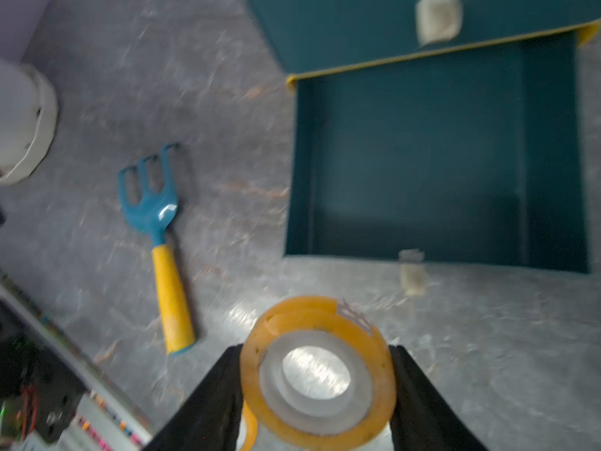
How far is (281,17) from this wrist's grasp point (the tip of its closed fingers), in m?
0.16

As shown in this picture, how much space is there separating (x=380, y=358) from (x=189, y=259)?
249 mm

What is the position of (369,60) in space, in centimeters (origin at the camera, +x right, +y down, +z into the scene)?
(4.5, -10.1, 16.2)

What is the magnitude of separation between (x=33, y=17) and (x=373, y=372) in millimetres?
649

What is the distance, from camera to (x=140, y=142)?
316 mm

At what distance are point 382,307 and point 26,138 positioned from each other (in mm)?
484

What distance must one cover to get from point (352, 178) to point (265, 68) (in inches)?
5.97

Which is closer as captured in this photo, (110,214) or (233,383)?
(233,383)

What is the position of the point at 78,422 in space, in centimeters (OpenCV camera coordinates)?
(-24.9, 20.6, 30.2)

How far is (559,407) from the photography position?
0.18 m

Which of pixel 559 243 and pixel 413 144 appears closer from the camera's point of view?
pixel 559 243

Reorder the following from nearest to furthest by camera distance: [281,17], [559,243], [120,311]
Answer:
[281,17], [559,243], [120,311]

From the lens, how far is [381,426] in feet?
0.27

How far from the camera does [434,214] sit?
0.21 metres

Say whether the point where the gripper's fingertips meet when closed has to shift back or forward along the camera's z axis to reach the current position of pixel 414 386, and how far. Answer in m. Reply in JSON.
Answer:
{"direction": "back", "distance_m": 0.024}

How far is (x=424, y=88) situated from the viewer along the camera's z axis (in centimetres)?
22.1

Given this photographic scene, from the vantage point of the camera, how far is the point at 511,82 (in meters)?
0.20

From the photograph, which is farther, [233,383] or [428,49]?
[428,49]

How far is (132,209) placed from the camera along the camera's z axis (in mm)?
287

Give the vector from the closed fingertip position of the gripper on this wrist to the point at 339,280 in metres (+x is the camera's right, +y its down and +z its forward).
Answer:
(0.031, -0.002, 0.135)

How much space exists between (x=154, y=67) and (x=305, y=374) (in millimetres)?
373

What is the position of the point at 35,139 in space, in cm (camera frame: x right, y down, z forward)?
(-34.9, -10.6, 34.7)

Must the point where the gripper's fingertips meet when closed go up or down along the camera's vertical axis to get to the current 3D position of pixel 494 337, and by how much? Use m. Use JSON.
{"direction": "down", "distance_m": 0.033}

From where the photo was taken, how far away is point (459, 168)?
209 millimetres

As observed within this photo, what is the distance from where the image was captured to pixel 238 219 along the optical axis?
267 millimetres

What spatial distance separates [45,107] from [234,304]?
36.2 centimetres

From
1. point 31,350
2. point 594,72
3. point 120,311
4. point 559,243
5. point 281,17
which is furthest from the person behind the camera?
point 31,350
